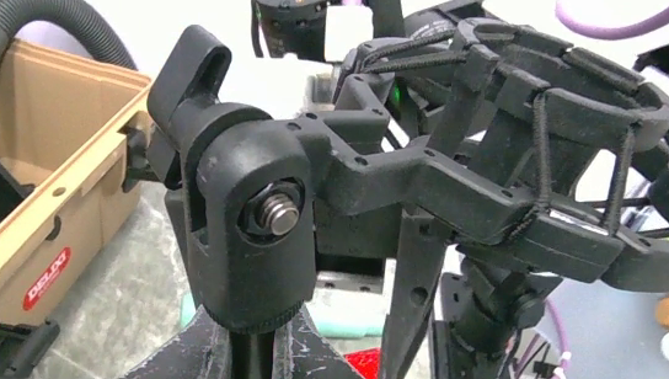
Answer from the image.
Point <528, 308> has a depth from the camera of 522 mm.
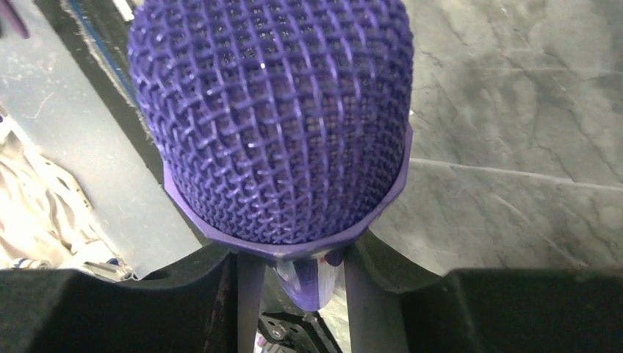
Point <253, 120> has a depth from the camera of 58 mm.
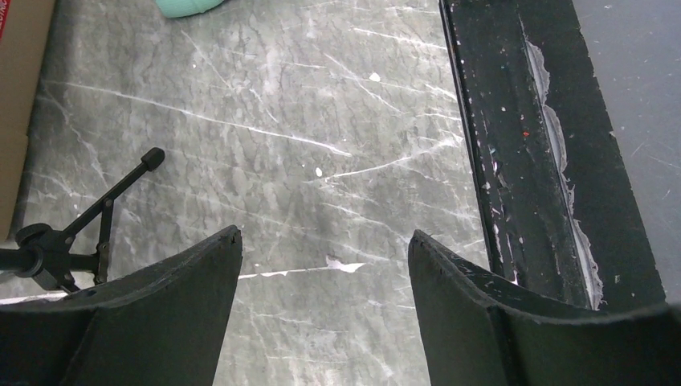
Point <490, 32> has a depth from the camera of 329 mm.
